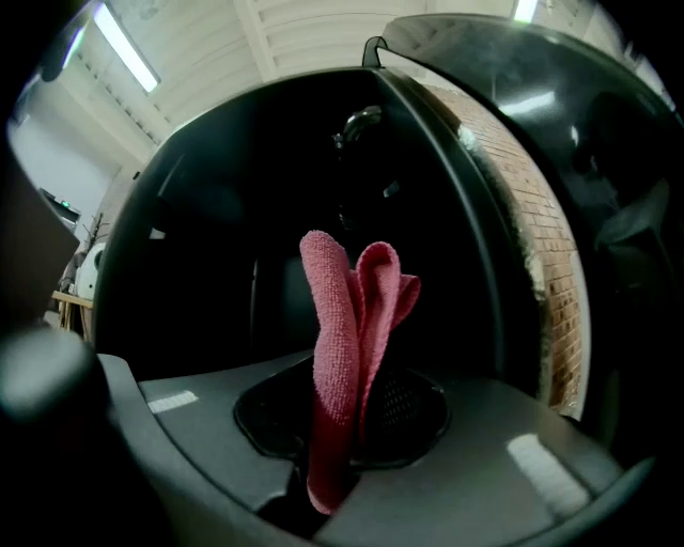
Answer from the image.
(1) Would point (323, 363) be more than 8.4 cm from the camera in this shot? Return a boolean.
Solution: false
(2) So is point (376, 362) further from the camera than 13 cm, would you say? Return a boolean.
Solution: false
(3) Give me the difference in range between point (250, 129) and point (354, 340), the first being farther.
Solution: 9.5 cm
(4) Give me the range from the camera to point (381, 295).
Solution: 8.5 cm
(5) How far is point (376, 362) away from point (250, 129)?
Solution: 30.3 cm
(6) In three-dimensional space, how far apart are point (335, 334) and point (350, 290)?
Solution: 2.5 cm
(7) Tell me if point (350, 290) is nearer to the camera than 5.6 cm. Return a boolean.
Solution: false
